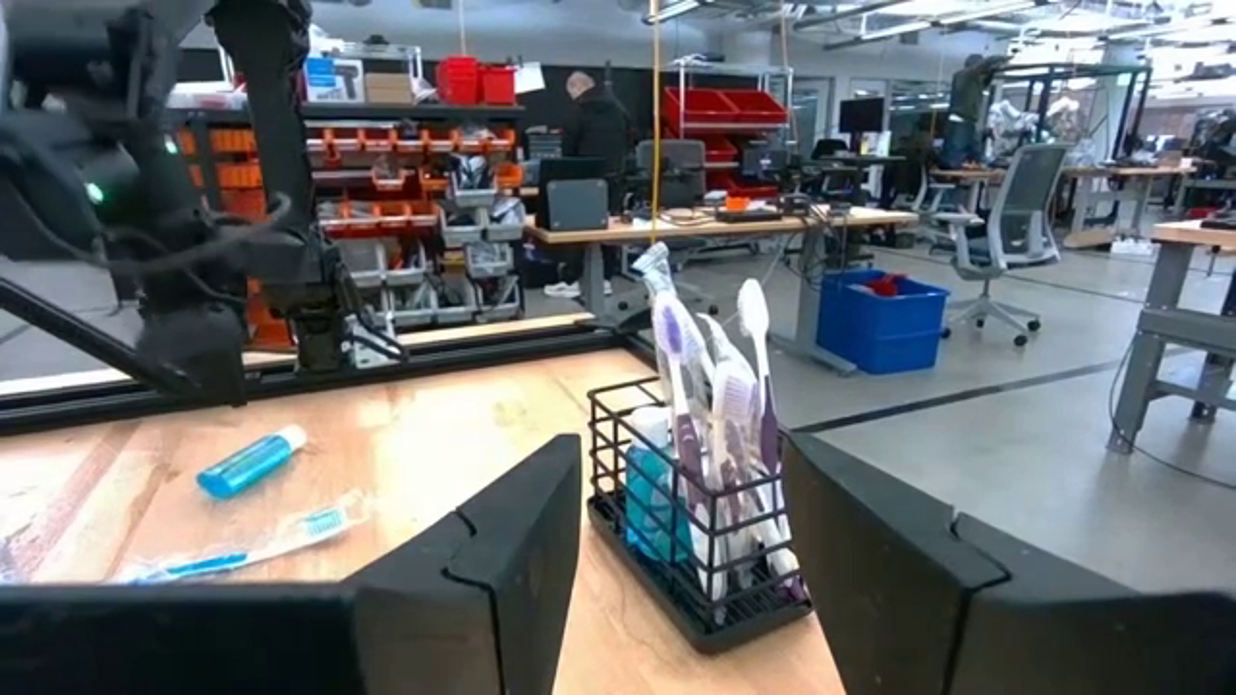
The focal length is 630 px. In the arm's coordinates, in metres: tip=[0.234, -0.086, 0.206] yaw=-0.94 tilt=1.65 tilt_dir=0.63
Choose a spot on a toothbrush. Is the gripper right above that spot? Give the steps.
Toothbrush: at (754, 305)
Spot straight below the gripper: below the picture
Error right in the picture ≈ 0.061 m
Error up in the picture ≈ 0.240 m
Picture right, in the arm's axes = (cos(yaw), sin(yaw)) = (cos(-0.94), sin(-0.94)) = (0.590, -0.808)
Picture up, in the arm's axes = (-sin(yaw), cos(yaw)) = (0.808, 0.590)
Move = error right · picture right + error up · picture up = 0.061 · (0.590, -0.808) + 0.240 · (0.808, 0.590) = (0.230, 0.092) m
Target = tip + move = (0.234, -0.086) + (0.230, 0.092) = (0.464, 0.006) m
Distance to move = √(0.230² + 0.092²) = 0.248 m
Lined up (within 0.02 m)? 0.248 ≥ 0.02, so no
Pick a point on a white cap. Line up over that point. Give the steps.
White cap: at (649, 417)
Spot straight below the gripper: below the picture
Error right in the picture ≈ 0.005 m
Error up in the picture ≈ 0.259 m
Picture right, in the arm's axes = (cos(yaw), sin(yaw)) = (cos(-0.94), sin(-0.94)) = (0.590, -0.808)
Picture up, in the arm's axes = (-sin(yaw), cos(yaw)) = (0.808, 0.590)
Move = error right · picture right + error up · picture up = 0.005 · (0.590, -0.808) + 0.259 · (0.808, 0.590) = (0.212, 0.149) m
Target = tip + move = (0.234, -0.086) + (0.212, 0.149) = (0.446, 0.063) m
Distance to move = √(0.212² + 0.149²) = 0.259 m
Already lined up (within 0.02 m)? 0.259 ≥ 0.02, so no
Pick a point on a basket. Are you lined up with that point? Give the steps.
Basket: at (719, 624)
Spot straight below the gripper: below the picture
Error right in the picture ≈ 0.038 m
Error up in the picture ≈ 0.185 m
Picture right, in the arm's axes = (cos(yaw), sin(yaw)) = (cos(-0.94), sin(-0.94)) = (0.590, -0.808)
Picture up, in the arm's axes = (-sin(yaw), cos(yaw)) = (0.808, 0.590)
Move = error right · picture right + error up · picture up = 0.038 · (0.590, -0.808) + 0.185 · (0.808, 0.590) = (0.172, 0.078) m
Target = tip + move = (0.234, -0.086) + (0.172, 0.078) = (0.406, -0.008) m
Distance to move = √(0.172² + 0.078²) = 0.189 m
Lined up (within 0.02 m)? 0.189 ≥ 0.02, so no
